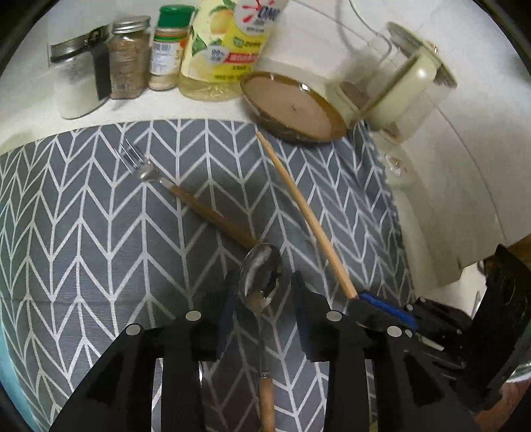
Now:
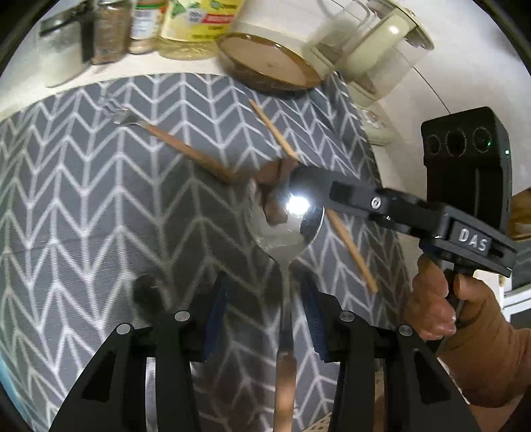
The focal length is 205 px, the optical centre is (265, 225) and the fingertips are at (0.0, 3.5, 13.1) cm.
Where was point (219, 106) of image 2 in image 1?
[244, 161]
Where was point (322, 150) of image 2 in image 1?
[346, 205]
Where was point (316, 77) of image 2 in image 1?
[342, 125]
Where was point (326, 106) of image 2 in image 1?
[351, 157]
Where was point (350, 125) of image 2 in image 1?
[375, 179]
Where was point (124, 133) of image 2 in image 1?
[146, 190]
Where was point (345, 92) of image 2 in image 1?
[372, 144]
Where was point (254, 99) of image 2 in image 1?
[279, 151]
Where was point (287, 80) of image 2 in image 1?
[313, 133]
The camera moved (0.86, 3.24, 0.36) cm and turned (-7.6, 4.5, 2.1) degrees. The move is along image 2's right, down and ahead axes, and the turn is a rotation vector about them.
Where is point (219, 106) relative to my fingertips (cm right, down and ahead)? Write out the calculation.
Match in image 1: (244, 161)
Lens distortion: too large to triangulate
Estimated depth ≈ 17.0 cm
Right of the camera ≈ -4.4 cm
Down from the camera ≈ -11.4 cm
Offset = (right, down, depth) - fingertips = (-4.4, -11.4, 17.0) - (0.0, 3.5, 13.1) = (-4.4, -14.9, 3.9) cm
Between the fingers? no
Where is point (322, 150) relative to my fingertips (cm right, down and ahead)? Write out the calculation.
Match in image 1: (346, 205)
Lens distortion: too large to triangulate
Estimated depth ≈ 21.5 cm
Right of the camera ≈ 6.5 cm
Down from the camera ≈ -8.5 cm
Offset = (right, down, depth) - fingertips = (6.5, -8.5, 21.5) - (0.0, 3.5, 13.1) = (6.5, -12.0, 8.4) cm
Between the fingers? no
